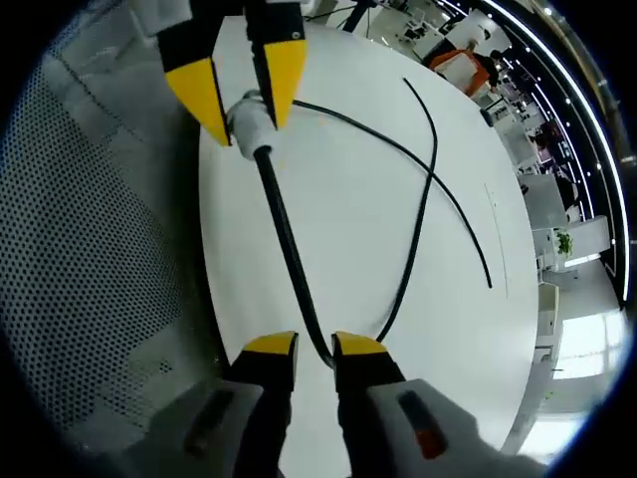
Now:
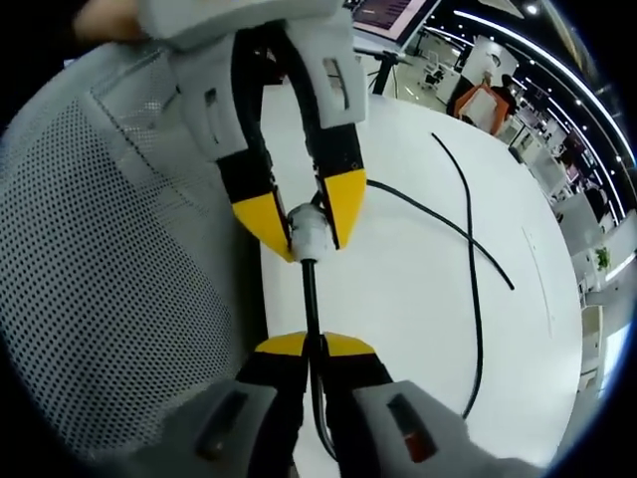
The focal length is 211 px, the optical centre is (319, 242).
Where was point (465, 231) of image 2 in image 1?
[426, 169]
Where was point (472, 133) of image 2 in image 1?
[445, 87]
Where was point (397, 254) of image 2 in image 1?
[351, 179]
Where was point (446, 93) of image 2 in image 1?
[424, 49]
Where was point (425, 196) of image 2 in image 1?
[386, 129]
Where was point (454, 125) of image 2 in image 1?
[427, 75]
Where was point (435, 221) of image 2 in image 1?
[394, 153]
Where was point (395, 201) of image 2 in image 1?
[353, 128]
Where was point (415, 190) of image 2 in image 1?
[376, 121]
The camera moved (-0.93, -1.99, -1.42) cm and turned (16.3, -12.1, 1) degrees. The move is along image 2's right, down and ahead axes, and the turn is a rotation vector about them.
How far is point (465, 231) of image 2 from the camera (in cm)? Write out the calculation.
Same point in image 1: (426, 169)
Lens distortion: too large to triangulate
Depth by eye ≈ 27.3 cm
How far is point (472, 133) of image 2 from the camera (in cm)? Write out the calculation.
Same point in image 1: (445, 87)
Lens distortion: too large to triangulate
Depth by eye ≈ 50.8 cm
